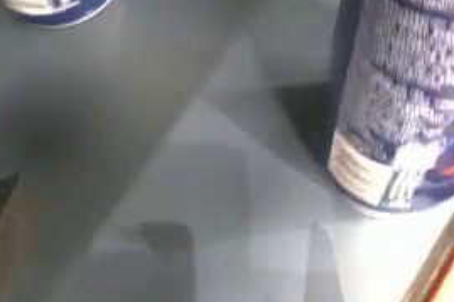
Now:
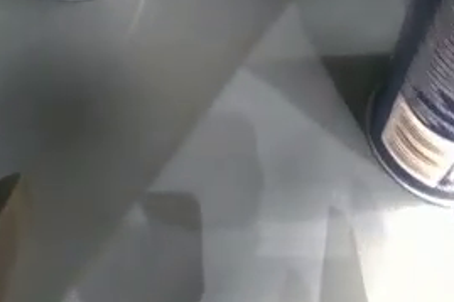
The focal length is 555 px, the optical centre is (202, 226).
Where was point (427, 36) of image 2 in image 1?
[352, 75]
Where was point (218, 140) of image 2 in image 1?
[186, 161]
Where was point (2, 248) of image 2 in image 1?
on the gripper
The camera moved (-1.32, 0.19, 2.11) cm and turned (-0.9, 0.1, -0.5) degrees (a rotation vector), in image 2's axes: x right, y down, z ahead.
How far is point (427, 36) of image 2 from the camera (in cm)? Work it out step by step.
Same point in image 1: (352, 75)
Lens distortion: small
Corrected for the turn = (352, 75) rotated by (0.9, -0.1, 0.5) degrees = (353, 67)
Disparity in x = 353 − 427 = -74 px
Pixels from centre = 353 − 202 = 151 px
Depth = (focal length × move right − pixels from centre × move ahead) / disparity = (555 × (-1.32) − 151 × 2.11) / (-74) = (-732.6 − 318.61) / (-74) = -1051.21 / (-74) = 14.2 cm
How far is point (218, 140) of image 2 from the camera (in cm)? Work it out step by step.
Same point in image 1: (186, 161)
Lens distortion: small
Corrected for the turn = (186, 161) rotated by (0.9, -0.1, 0.5) degrees = (186, 152)
Disparity in x = 186 − 218 = -32 px
Pixels from centre = 186 − 202 = -16 px
Depth = (focal length × move right − pixels from centre × move ahead) / disparity = (555 × (-1.32) − (-16) × 2.11) / (-32) = (-732.6 − (-33.76)) / (-32) = -698.84 / (-32) = 21.8 cm
